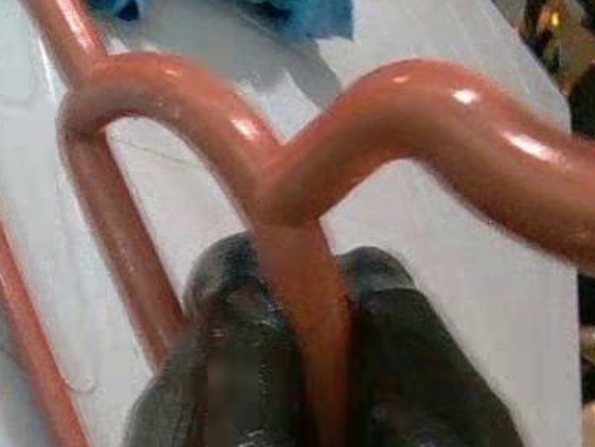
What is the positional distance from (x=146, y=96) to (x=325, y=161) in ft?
0.092

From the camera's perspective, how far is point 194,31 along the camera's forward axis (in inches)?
11.27

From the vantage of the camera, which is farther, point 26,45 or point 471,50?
point 471,50

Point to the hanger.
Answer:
[451,130]

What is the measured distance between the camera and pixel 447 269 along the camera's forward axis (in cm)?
34.7

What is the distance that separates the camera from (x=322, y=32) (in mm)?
329

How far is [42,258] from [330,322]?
12.7 centimetres

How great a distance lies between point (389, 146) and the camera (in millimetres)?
60

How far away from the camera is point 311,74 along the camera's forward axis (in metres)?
0.347

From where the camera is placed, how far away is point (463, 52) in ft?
1.905

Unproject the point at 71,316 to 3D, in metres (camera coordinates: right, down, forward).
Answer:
(-0.061, 0.025, 0.170)

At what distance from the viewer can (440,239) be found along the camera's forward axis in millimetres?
361

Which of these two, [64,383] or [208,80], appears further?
[64,383]

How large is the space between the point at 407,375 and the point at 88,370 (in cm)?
12.3

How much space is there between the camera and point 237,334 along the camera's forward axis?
0.217ft

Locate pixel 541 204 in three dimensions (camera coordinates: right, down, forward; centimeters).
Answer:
(2.0, -0.2, 5.5)

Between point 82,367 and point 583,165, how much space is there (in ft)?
0.466

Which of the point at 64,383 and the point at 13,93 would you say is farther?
the point at 13,93
